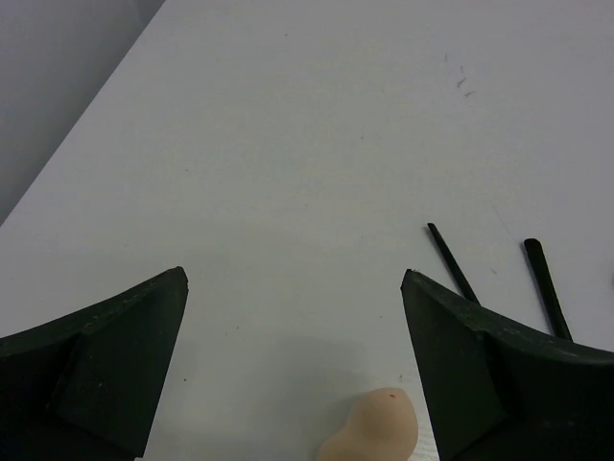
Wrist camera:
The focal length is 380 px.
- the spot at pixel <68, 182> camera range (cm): 30.9
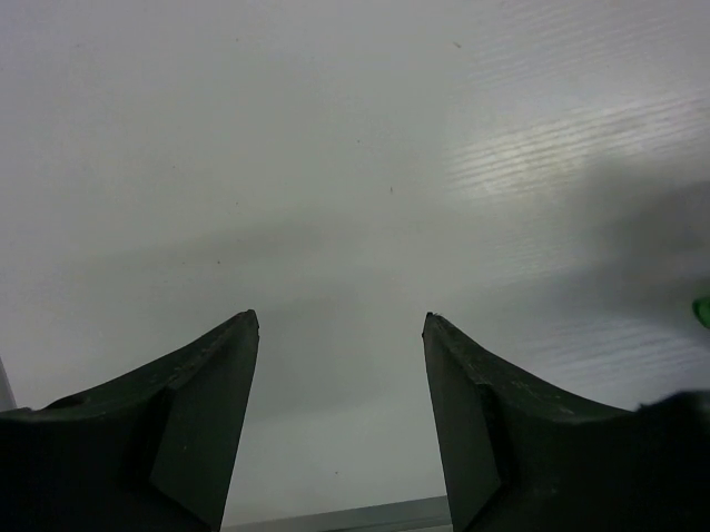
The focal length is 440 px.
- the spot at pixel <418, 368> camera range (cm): 28.6
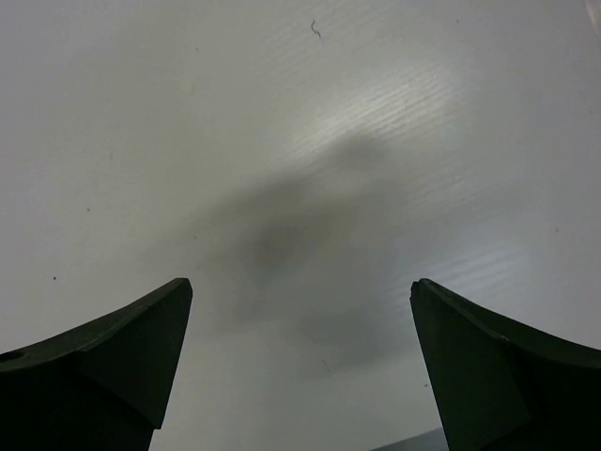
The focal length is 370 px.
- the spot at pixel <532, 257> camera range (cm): 21.6
